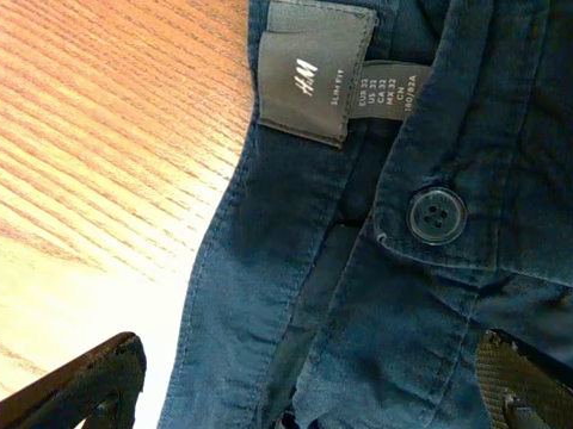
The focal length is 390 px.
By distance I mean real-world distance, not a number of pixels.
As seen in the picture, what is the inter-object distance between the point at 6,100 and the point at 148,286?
0.086 meters

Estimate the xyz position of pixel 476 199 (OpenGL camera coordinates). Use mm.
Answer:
(59, 5, -117)

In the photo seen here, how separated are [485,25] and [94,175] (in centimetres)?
14.1

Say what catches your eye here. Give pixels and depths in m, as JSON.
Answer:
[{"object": "grey cloth label", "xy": [310, 82], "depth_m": 0.116}, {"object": "round dark button", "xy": [437, 215], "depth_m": 0.117}]

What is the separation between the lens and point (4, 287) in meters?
0.171

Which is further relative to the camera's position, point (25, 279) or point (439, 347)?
point (25, 279)

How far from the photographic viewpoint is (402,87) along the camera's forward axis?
0.370 feet

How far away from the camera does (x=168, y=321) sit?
16.1 centimetres

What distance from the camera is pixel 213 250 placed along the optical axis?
0.145m

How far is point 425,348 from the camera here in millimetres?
129

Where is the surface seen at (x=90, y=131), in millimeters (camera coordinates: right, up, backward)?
(-71, 30, -144)

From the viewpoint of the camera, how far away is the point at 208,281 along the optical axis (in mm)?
147

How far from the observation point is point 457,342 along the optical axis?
0.128 meters

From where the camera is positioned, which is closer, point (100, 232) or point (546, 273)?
point (546, 273)

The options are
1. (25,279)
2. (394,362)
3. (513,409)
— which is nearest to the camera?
(513,409)

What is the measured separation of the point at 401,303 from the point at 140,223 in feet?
0.330

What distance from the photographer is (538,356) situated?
0.073m

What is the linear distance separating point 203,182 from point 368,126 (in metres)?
0.061
